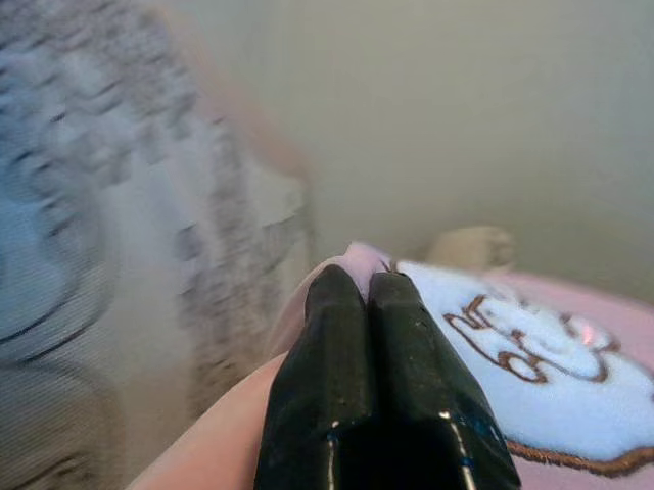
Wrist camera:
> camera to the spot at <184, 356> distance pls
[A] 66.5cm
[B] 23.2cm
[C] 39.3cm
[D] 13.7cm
B
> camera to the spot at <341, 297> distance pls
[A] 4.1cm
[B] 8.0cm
B
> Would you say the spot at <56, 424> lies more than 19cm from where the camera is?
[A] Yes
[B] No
B
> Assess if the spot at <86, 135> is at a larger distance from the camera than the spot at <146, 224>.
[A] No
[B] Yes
A
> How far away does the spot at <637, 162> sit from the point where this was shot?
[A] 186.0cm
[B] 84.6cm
B
